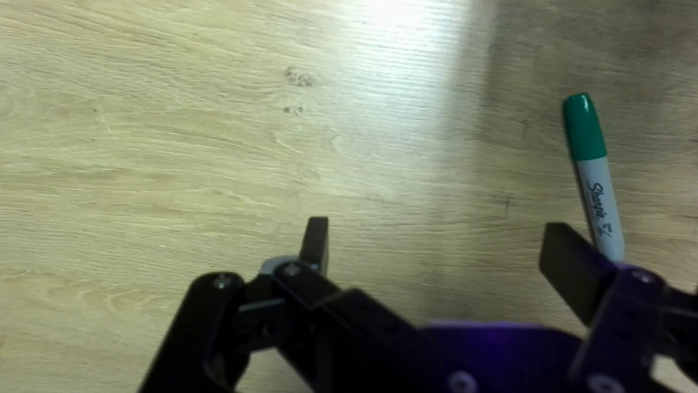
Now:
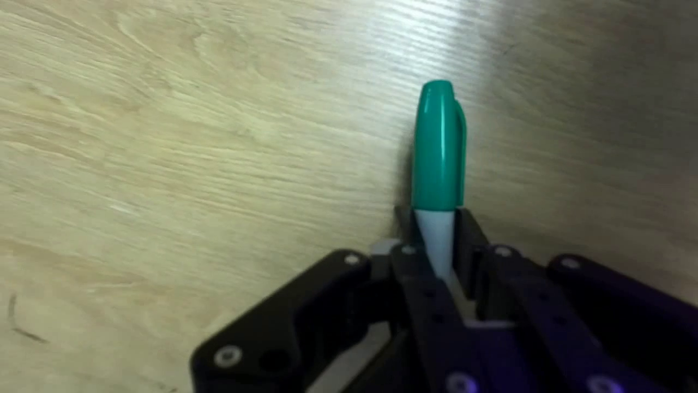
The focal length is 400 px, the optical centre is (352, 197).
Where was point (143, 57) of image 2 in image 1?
[296, 158]
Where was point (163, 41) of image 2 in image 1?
[309, 146]
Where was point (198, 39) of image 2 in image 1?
[334, 140]
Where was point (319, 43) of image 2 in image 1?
[418, 130]
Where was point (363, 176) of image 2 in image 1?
[461, 211]
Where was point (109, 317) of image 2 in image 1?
hidden
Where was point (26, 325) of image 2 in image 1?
hidden
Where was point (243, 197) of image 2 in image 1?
[380, 240]
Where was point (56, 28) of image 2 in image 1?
[231, 149]
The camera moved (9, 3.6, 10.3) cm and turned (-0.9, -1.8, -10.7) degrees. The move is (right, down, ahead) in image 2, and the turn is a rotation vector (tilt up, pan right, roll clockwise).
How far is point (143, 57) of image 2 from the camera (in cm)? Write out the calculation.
Same point in image 1: (296, 158)
Lens distortion: small
Corrected for the turn = (296, 158) rotated by (0.9, 1.8, 10.7) degrees = (317, 143)
Shift in x = 317 - 143 = 174 px
Pixels from centre = 317 - 352 = -35 px
Depth = (focal length * move right - pixels from centre * move ahead) / shift = (400 * 9 - (-35) * 10.3) / 174 = (3600 - (-360.5)) / 174 = 3960.5 / 174 = 22.8 cm
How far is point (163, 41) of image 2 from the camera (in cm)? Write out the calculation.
Same point in image 1: (309, 146)
Lens distortion: small
Corrected for the turn = (309, 146) rotated by (0.9, 1.8, 10.7) degrees = (332, 134)
Shift in x = 332 - 163 = 169 px
Pixels from centre = 332 - 352 = -20 px
Depth = (focal length * move right - pixels from centre * move ahead) / shift = (400 * 9 - (-20) * 10.3) / 169 = (3600 - (-206)) / 169 = 3806 / 169 = 22.5 cm
